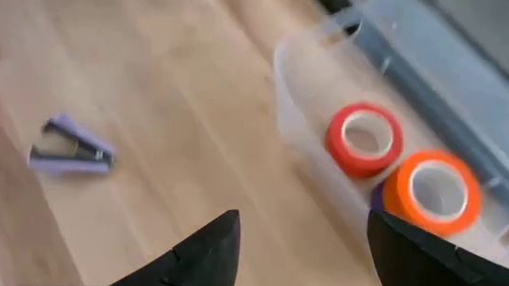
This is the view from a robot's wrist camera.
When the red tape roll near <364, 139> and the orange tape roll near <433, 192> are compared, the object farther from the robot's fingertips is the red tape roll.
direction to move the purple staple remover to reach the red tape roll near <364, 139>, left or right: right
